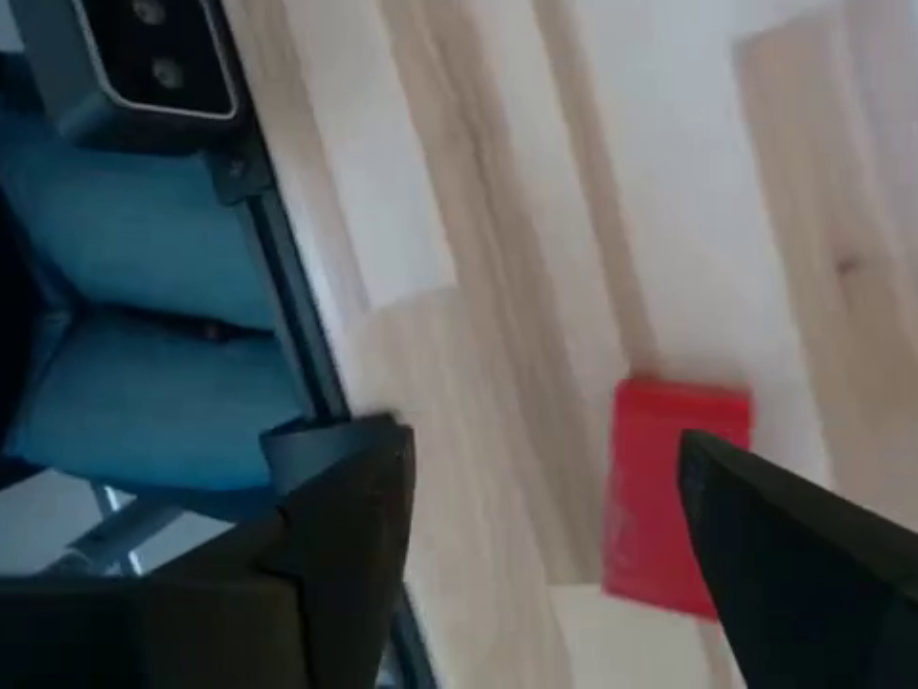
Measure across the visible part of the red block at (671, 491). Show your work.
True span: about 5.9 cm
Edge pixels: (656, 605), (687, 385)
Span in the image = sqrt((687 - 656)^2 + (605 - 385)^2) = 222 px
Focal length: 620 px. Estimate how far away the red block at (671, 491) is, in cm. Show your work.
Distance from the camera = focal length * true span / span in the image = 620 * 5.9 / 222 = 16.5 cm
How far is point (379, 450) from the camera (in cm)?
9.4
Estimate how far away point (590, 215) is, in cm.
16.6
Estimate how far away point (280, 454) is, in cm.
21.5
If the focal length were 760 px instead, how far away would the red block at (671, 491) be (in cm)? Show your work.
Distance from the camera = focal length * true span / span in the image = 760 * 5.9 / 222 = 20.2 cm
